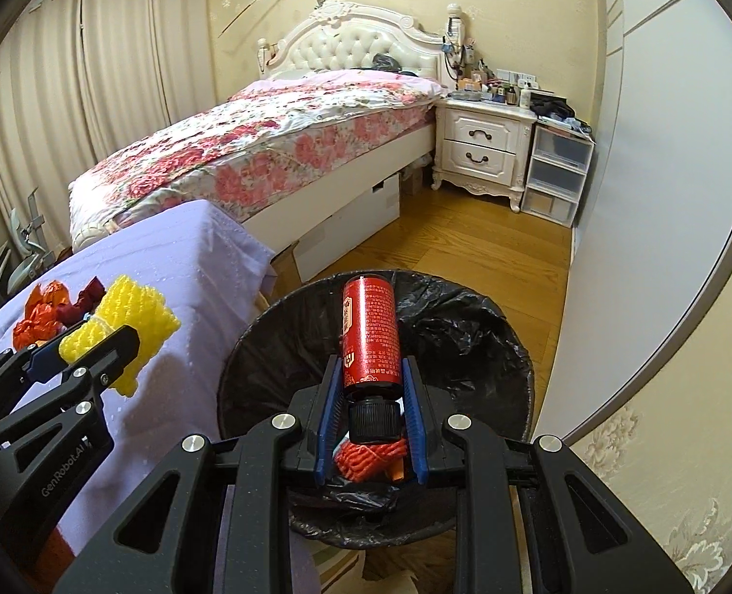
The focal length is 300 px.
Measured from the camera, pixel [456, 327] is 0.29 meters away.
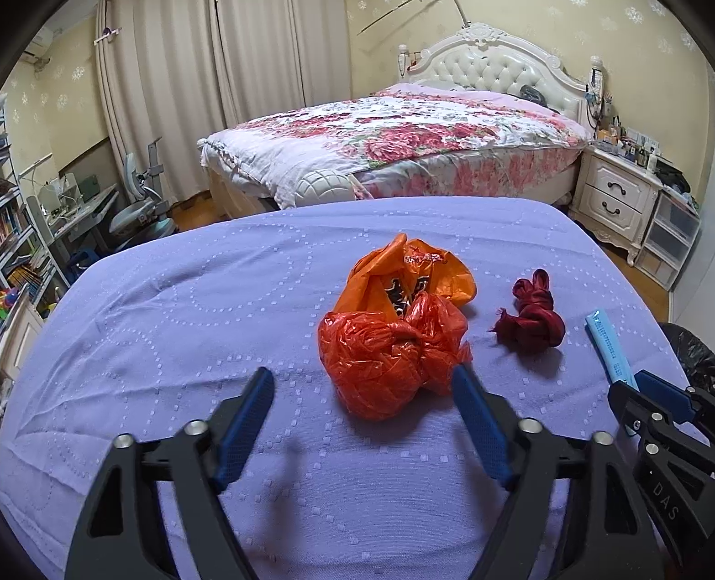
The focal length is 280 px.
Measured from the camera, pixel [279, 103] is 2.19 meters away.
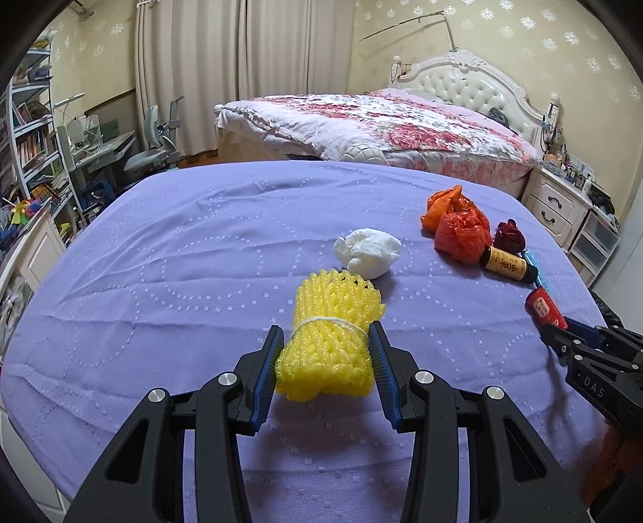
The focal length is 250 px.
Measured from the camera, pixel [288, 238] is 0.23 meters away.
